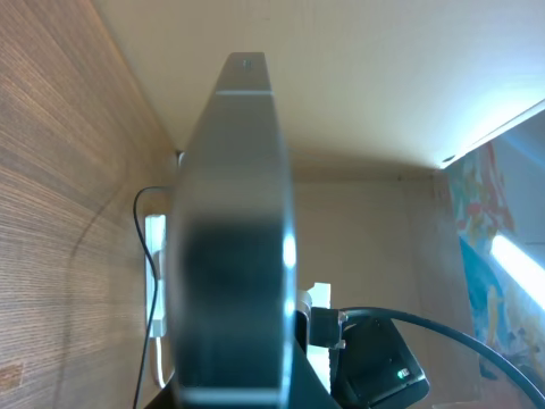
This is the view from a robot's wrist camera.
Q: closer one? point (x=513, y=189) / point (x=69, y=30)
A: Point (x=69, y=30)
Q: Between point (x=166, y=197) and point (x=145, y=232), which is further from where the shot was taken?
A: Point (x=166, y=197)
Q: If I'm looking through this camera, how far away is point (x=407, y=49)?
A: About 20.5 inches
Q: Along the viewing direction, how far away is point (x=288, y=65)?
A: About 21.4 inches
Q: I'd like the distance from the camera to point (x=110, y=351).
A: About 17.2 inches
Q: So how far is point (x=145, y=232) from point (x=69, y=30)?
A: About 12.6 inches
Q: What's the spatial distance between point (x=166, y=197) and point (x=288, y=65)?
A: About 14.2 inches
